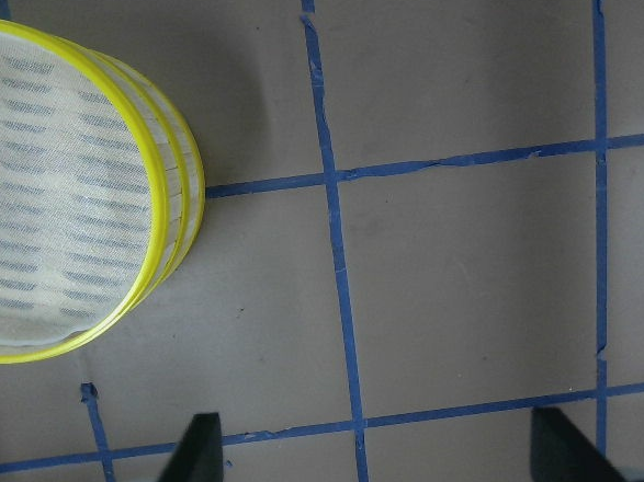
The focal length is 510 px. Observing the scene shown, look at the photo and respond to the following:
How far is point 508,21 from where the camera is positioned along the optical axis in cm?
41.4

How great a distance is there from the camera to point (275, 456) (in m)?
0.499

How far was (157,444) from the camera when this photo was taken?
1.624 ft

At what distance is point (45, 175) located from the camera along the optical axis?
1.156 feet

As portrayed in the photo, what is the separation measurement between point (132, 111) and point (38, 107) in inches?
3.12

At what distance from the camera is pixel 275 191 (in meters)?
0.444

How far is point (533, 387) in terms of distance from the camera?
0.485 m

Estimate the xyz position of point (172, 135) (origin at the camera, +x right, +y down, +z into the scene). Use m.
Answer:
(-0.109, -0.077, 0.375)

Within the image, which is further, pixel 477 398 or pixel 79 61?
pixel 477 398

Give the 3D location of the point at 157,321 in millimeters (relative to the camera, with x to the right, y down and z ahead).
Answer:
(-149, 73, 468)

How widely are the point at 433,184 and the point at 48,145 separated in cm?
29.7

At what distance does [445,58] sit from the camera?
1.377 ft

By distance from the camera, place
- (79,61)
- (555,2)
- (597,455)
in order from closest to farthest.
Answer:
(597,455)
(79,61)
(555,2)

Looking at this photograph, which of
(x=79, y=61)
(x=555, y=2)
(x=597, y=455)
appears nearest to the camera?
(x=597, y=455)

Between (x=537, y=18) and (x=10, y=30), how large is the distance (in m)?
0.380

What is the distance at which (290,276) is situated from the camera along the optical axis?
18.12 inches

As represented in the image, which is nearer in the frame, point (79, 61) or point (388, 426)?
point (79, 61)

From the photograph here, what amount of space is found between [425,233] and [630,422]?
285 mm

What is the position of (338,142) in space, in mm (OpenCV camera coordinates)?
(14, -84, 434)

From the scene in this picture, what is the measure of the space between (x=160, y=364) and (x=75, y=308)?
127mm

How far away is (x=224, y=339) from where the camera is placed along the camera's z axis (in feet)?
1.551

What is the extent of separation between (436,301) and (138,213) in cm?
26.7
